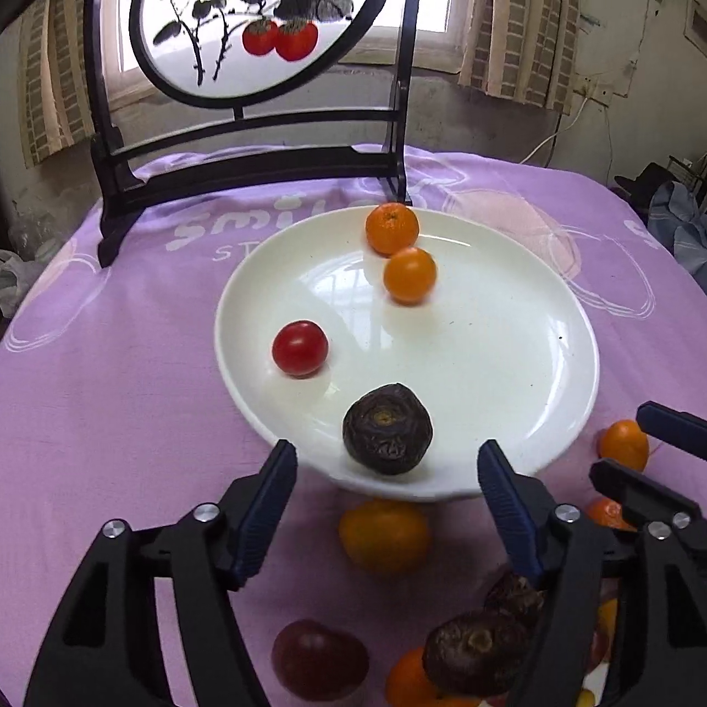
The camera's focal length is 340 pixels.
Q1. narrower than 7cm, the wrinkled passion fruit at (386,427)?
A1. Yes.

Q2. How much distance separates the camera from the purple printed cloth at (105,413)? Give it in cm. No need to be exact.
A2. Approximately 17cm.

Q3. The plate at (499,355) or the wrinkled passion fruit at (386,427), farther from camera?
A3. The plate.

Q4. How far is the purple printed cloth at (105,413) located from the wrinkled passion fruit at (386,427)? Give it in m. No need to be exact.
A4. Approximately 0.19m.

